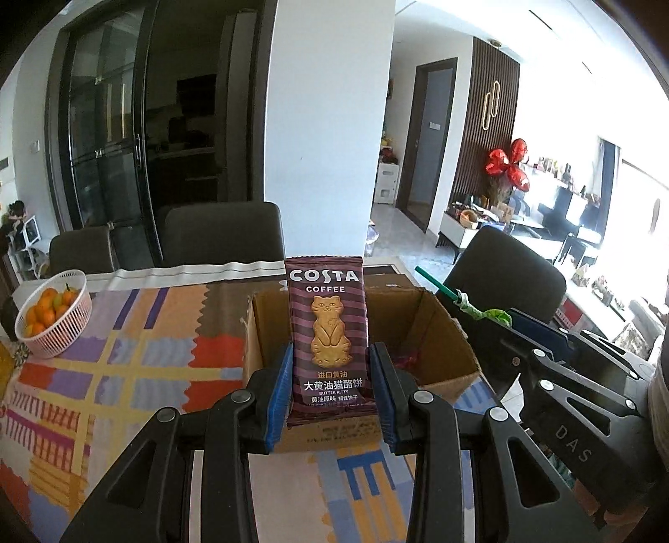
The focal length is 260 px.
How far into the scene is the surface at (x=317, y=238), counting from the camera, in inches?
57.7in.
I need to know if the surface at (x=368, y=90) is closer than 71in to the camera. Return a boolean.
True
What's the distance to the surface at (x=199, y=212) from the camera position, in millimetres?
655mm.
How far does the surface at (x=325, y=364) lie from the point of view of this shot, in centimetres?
11.7cm.
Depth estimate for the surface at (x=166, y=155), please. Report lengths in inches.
97.1in.
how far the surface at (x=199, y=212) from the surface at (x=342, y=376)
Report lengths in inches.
28.0in.
